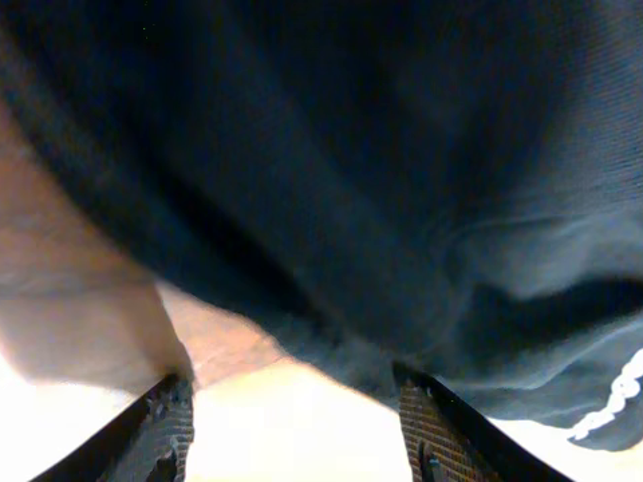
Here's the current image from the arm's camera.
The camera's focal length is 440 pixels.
<question>If you cut the picture in two and binned the half without the white word at pixel 624,386, which half, left or right, did you bin?</question>
<answer>left</answer>
<question>Before grasping, the arm should get the white word at pixel 624,386 into the image centre. Should the camera yaw left or right?</question>
<answer>right</answer>
